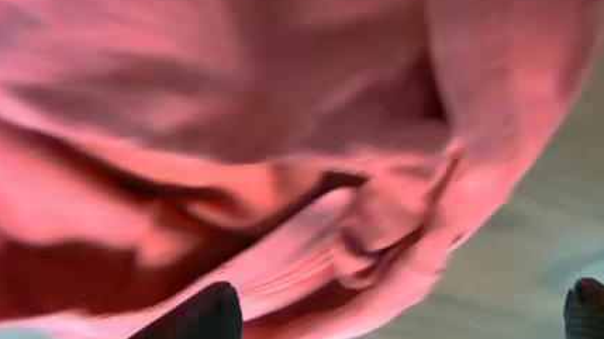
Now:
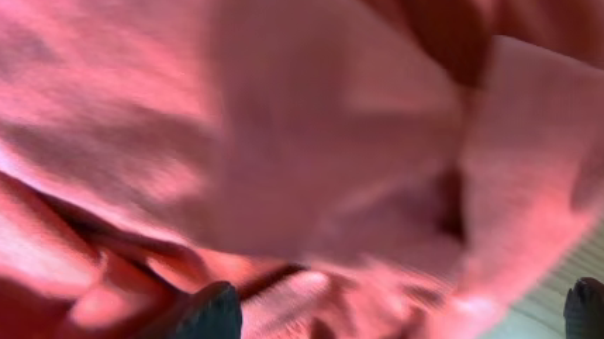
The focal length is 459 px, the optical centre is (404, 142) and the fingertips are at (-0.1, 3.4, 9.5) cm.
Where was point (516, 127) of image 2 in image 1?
out of view
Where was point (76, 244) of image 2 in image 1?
[126, 199]
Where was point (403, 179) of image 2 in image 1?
[376, 73]
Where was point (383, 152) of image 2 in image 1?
[353, 54]
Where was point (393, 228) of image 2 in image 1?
[377, 120]
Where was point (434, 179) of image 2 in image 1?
[407, 69]
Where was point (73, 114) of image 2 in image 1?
[68, 69]
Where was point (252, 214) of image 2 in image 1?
[244, 131]
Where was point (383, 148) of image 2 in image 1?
[353, 50]
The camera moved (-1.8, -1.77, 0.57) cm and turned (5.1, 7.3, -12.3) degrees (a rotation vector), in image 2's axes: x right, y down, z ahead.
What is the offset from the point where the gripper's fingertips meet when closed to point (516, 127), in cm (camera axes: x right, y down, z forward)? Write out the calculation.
Same point in image 1: out of view, so can't triangulate
Estimated depth: about 9.8 cm
Right of the camera = (x - centre x) * depth / focal length = (516 - 404) * 9.8 / 459 = 2.4 cm
Down from the camera = (y - centre y) * depth / focal length = (127 - 142) * 9.8 / 459 = -0.3 cm
From the fingertips = (right, down, depth) - fingertips = (2.4, -0.3, 9.8) - (-0.1, 3.4, 9.5) = (2.5, -3.7, 0.3) cm
Is that point where the fingertips would close? no
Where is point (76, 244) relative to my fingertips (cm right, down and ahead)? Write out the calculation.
Same point in image 1: (126, 199)
Lens distortion: small
Without the rotation = (126, 199) rotated by (-5.1, -7.3, 12.3) degrees = (25, 174)
Disparity in y = 174 - 244 = -70 px
Pixels from centre = 174 - 142 = 32 px
Depth = (focal length * move down - pixels from centre * move ahead) / disparity = (459 * (-1.77) - 32 * 0.57) / (-70) = (-812.43 - 18.24) / (-70) = -830.67 / (-70) = 11.9 cm
Right of the camera = (x - centre x) * depth / focal length = (76 - 404) * 11.9 / 459 = -8.5 cm
Down from the camera = (y - centre y) * depth / focal length = (244 - 142) * 11.9 / 459 = 2.6 cm
From the fingertips = (right, down, depth) - fingertips = (-8.5, 2.6, 11.9) - (-0.1, 3.4, 9.5) = (-8.4, -0.8, 2.4) cm
Is that point where the fingertips would close? no
